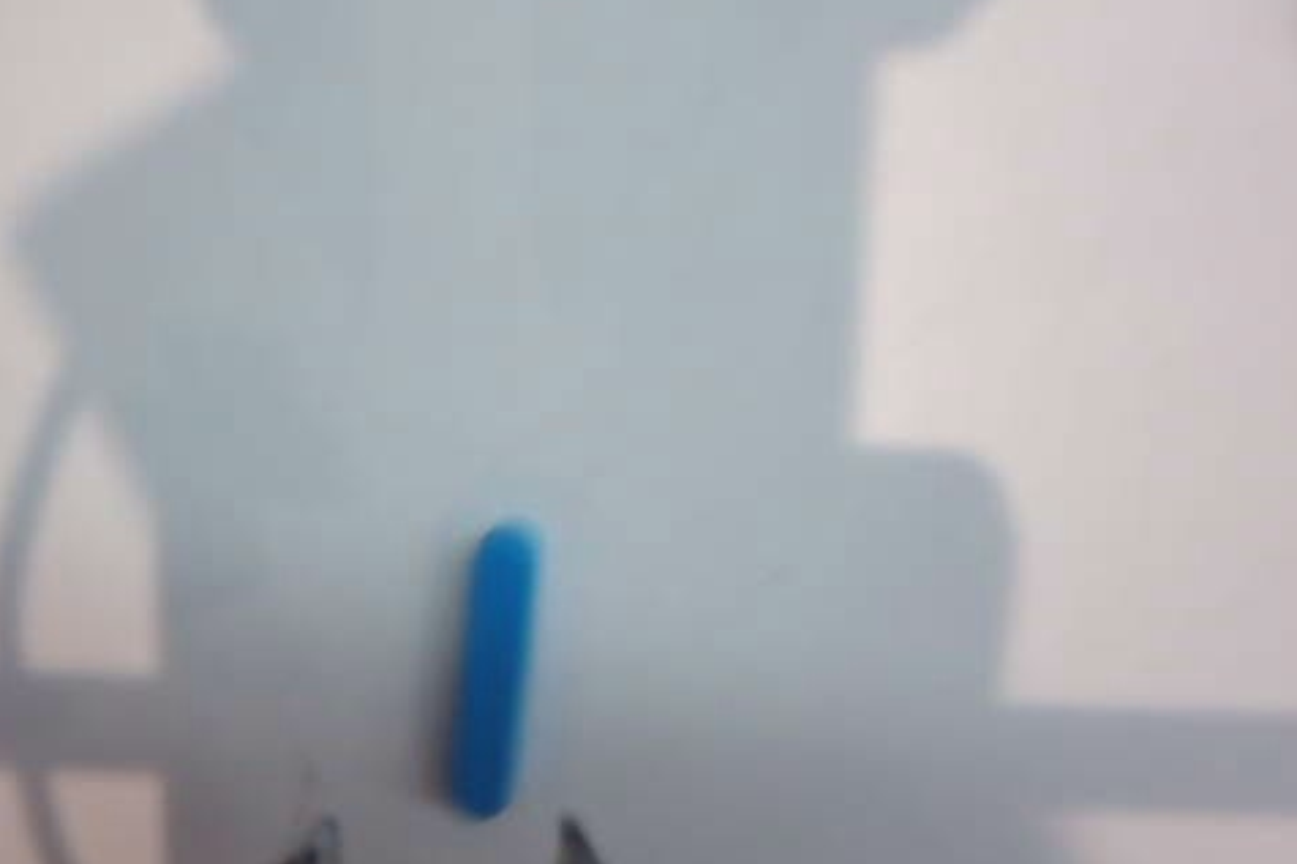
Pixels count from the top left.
Physically, the blue bar at (505, 565) is about 33 millimetres in length.
From the lens, the blue bar at (505, 565) is about 132 millimetres away.
